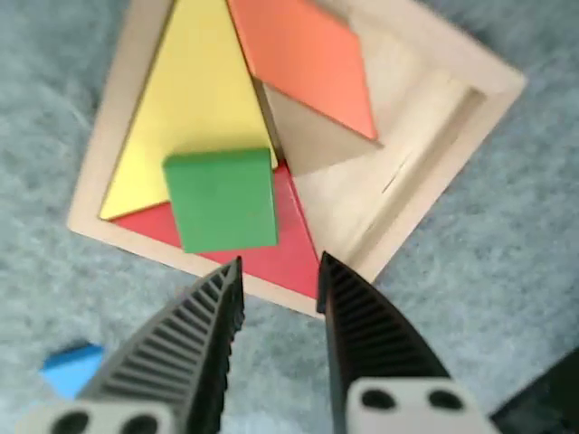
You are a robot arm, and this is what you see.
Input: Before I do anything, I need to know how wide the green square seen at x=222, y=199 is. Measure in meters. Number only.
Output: 0.033
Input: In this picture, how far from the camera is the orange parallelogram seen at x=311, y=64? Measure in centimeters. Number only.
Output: 11.4
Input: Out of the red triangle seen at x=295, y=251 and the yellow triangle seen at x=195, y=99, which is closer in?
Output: yellow triangle
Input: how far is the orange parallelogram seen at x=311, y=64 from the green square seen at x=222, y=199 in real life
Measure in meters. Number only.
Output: 0.050
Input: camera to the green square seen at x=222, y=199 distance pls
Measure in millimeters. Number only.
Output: 133
